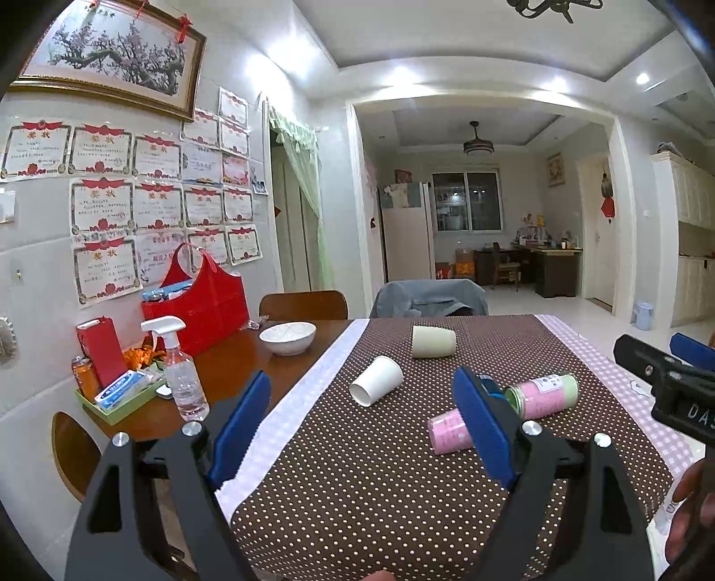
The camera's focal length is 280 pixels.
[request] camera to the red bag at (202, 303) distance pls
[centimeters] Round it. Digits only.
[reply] 82
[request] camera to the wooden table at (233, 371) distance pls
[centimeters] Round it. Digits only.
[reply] 66
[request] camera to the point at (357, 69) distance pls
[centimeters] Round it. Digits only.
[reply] 182
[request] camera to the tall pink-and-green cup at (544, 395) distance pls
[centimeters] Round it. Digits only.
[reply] 34
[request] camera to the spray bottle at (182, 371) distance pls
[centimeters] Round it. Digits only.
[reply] 43
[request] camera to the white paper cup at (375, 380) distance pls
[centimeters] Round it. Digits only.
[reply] 48
